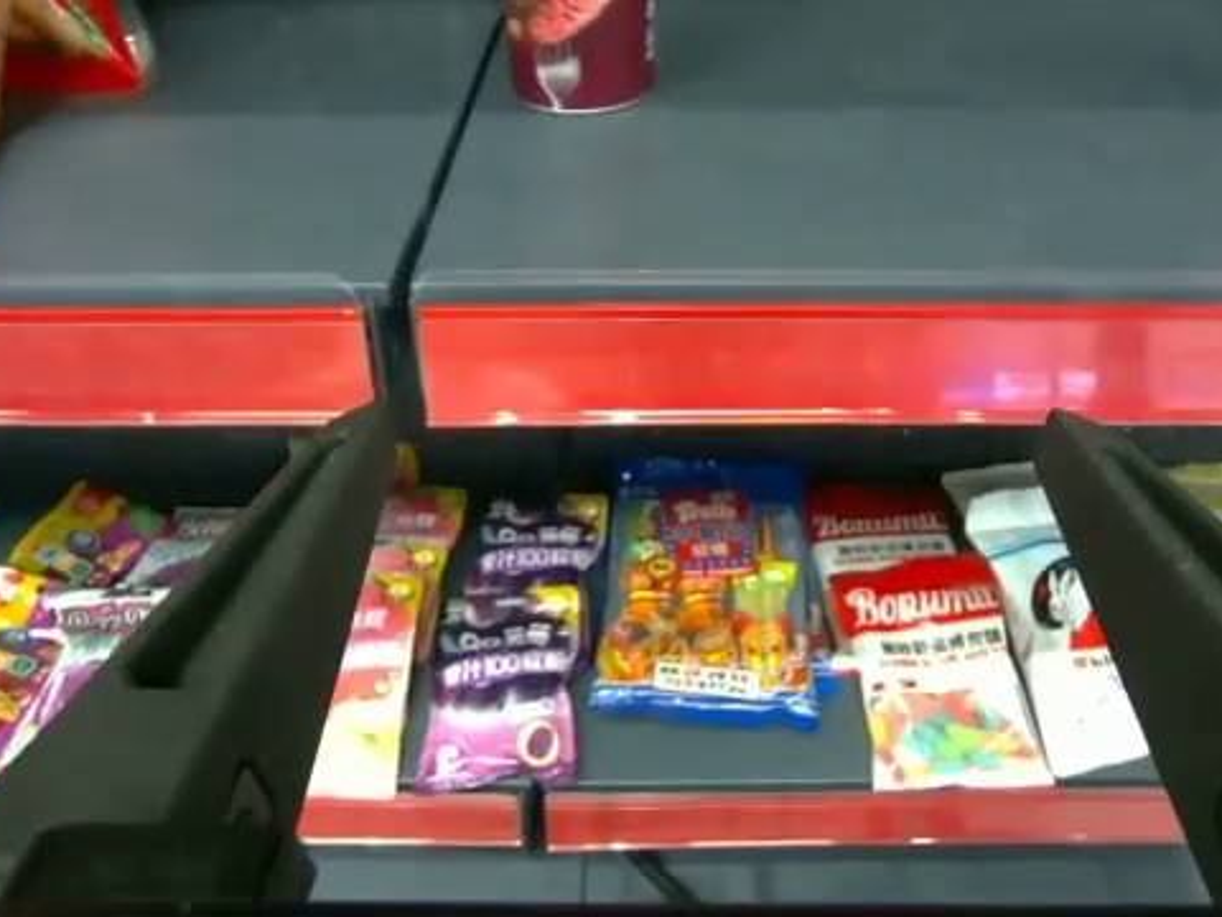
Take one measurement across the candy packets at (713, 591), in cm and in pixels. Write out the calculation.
True size ≈ 15.2 cm
Edge pixels: (609, 585), (807, 598)
Size in the image = √((807 - 609)² + (598 - 585)²) = 198 px
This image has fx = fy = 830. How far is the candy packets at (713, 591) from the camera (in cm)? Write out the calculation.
Distance from the camera = focal length · true size / size in the image = 830 · 15.2 / 198 = 63.7 cm
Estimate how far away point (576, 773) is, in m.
0.568
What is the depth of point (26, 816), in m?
0.063
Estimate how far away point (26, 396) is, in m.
0.289
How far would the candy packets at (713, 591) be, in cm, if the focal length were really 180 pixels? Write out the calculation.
Distance from the camera = focal length · true size / size in the image = 180 · 15.2 / 198 = 13.8 cm
